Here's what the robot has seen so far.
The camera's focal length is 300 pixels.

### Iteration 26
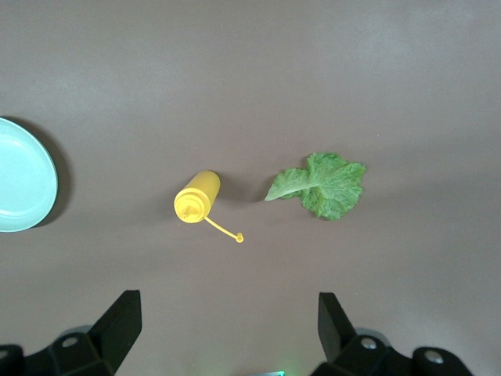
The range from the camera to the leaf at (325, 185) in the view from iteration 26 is 50.9 centimetres.

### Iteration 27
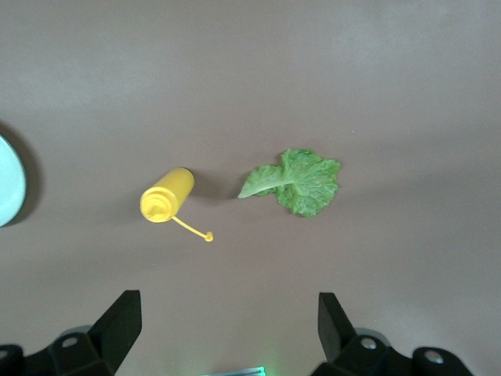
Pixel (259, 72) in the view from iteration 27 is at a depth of 47.7 centimetres.

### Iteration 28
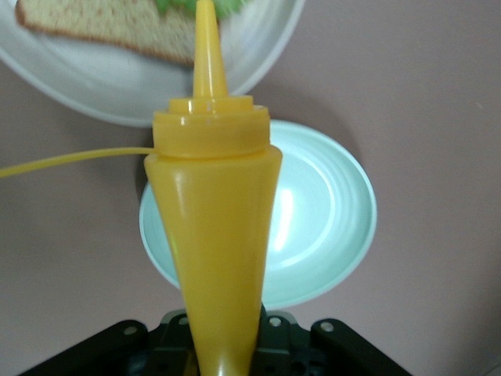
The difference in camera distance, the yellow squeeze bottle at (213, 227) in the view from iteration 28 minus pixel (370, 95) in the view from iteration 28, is -13.7 centimetres.
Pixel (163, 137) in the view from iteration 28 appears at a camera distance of 8.9 centimetres.
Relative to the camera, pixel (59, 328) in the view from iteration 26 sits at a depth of 60.2 centimetres.
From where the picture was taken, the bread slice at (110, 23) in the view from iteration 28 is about 17.7 centimetres away.
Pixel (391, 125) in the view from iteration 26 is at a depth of 50.7 centimetres.
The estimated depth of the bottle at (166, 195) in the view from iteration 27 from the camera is 38.0 centimetres.
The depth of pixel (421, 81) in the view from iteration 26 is 49.0 centimetres.
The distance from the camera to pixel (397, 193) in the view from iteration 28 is 27.9 centimetres.
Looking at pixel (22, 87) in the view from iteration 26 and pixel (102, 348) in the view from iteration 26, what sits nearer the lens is pixel (102, 348) in the view from iteration 26.
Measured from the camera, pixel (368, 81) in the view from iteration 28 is 22.3 centimetres away.
